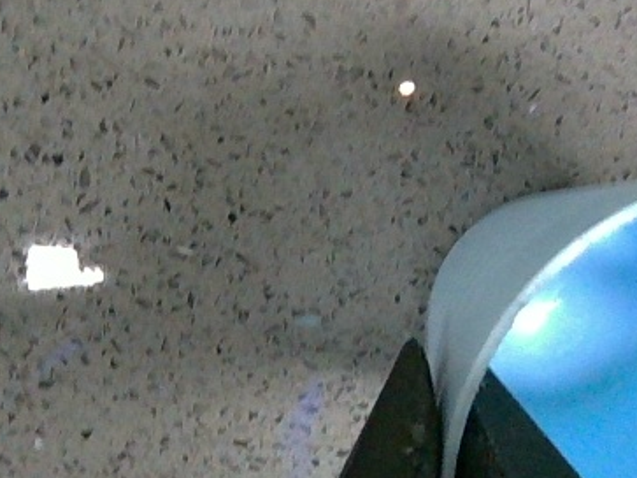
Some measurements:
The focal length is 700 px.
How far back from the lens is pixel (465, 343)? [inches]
3.4 in

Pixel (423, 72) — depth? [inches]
6.1 in

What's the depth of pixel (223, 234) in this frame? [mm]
150 mm

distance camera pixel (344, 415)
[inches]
6.4 in

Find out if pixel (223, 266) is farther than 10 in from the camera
No

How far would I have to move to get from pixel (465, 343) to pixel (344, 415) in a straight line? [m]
0.083 m

